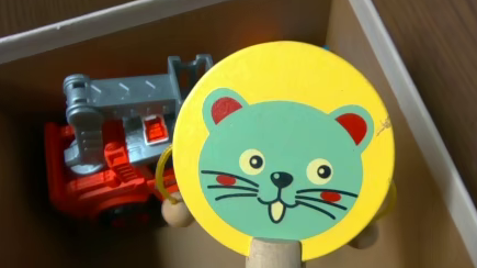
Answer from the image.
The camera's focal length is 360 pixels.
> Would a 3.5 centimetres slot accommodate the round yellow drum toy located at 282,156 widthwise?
No.
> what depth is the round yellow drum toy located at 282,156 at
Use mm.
85
